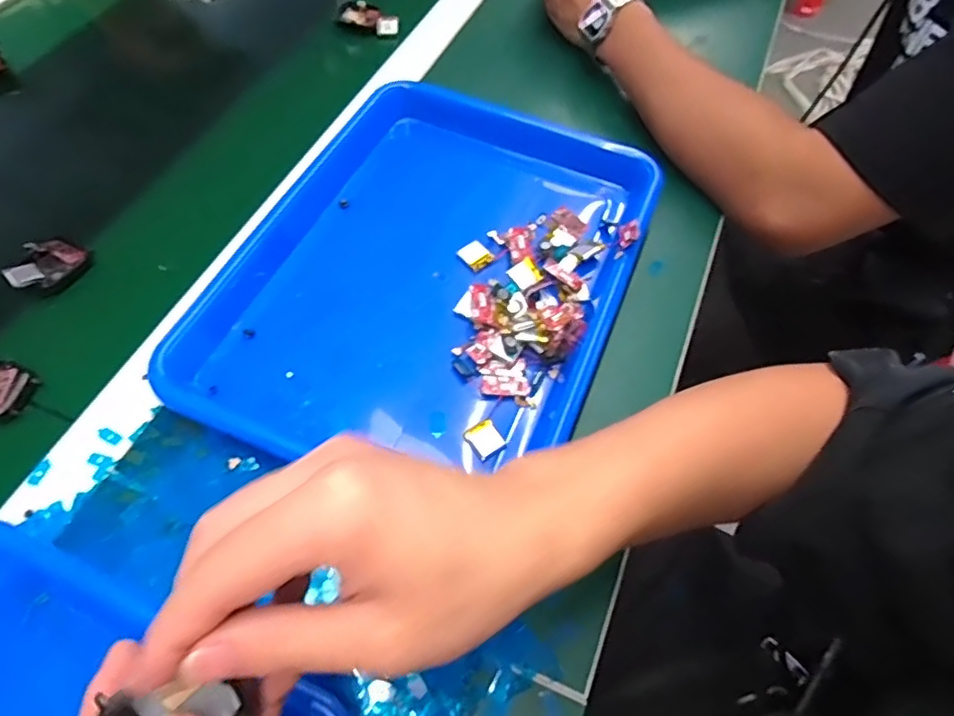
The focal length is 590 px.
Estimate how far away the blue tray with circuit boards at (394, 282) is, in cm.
42.1
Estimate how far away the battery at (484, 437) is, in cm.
36.1
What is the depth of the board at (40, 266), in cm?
42.7
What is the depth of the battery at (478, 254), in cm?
43.7
